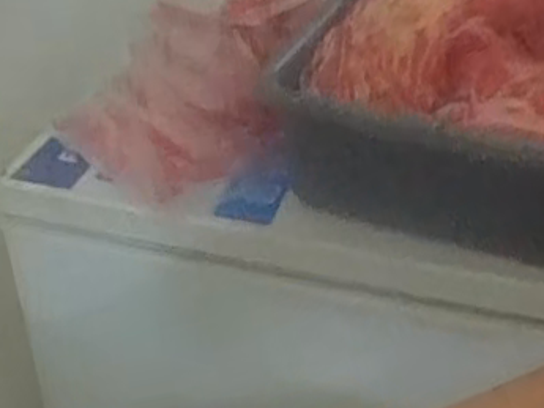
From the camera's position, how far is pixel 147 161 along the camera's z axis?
38.43 inches

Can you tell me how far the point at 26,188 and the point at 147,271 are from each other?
158 millimetres

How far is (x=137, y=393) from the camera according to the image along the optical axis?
1090 millimetres

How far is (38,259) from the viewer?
1.00 m

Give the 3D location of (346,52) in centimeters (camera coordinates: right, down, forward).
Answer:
(7.0, -14.3, 86.8)

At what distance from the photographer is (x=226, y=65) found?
957 millimetres

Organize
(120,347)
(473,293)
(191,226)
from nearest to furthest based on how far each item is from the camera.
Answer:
(473,293) < (191,226) < (120,347)

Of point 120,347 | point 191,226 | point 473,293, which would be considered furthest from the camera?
point 120,347

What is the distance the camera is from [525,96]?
822 millimetres

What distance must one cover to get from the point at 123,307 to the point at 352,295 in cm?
27.7

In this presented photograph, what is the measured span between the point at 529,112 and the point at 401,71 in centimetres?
12.8

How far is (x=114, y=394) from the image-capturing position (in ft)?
3.57

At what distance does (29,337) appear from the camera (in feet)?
3.51

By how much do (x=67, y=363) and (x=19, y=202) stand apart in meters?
0.21

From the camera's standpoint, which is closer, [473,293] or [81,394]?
[473,293]

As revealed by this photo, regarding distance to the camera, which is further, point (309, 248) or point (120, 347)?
point (120, 347)

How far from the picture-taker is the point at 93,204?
38.11 inches

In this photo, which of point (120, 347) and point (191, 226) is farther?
point (120, 347)

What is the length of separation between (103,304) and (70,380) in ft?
0.41

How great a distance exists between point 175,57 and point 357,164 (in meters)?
0.24

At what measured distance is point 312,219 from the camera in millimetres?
905

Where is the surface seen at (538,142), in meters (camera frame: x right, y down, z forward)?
(0.223, -0.052, 0.780)

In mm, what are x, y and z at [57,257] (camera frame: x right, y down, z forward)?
(-232, 58, 991)
